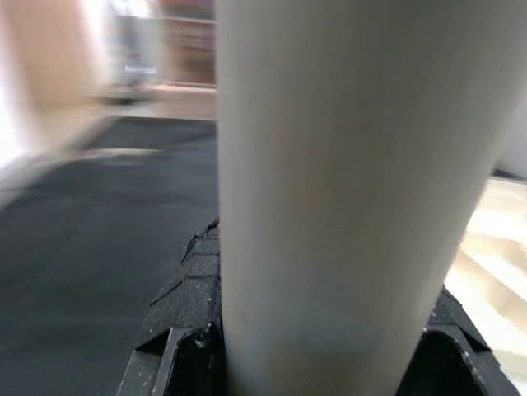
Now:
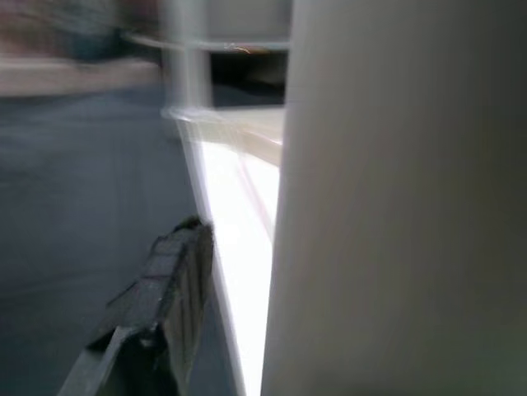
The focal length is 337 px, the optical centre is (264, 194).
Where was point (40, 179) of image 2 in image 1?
[176, 193]
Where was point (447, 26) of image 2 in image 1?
out of view
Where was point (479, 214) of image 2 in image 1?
out of view
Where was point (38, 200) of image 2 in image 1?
[174, 214]
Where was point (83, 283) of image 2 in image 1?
hidden
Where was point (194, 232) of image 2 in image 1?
on the gripper
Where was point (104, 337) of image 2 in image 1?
on the gripper
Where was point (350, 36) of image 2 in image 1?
out of view
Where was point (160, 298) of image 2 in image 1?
on the gripper
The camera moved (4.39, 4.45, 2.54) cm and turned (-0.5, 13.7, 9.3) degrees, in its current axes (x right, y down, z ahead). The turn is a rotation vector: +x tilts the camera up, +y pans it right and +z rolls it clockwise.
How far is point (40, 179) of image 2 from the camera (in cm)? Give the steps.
Same point in image 1: (176, 193)
Lens distortion: small
With the camera's turn undone = (176, 193) rotated by (0.5, -13.7, -9.3) degrees = (84, 212)
Disparity in x = 84 - 40 = 44 px
Pixels from centre = 84 - 264 = -180 px
Depth = (focal length * move right - pixels from centre * move ahead) / disparity = (337 * 4.39 - (-180) * 2.54) / 44 = (1479.43 - (-457.2)) / 44 = 1936.63 / 44 = 44.0 cm
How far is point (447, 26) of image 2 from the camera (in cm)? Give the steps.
Same point in image 1: out of view, so can't triangulate
Estimated depth: about 4.8 cm
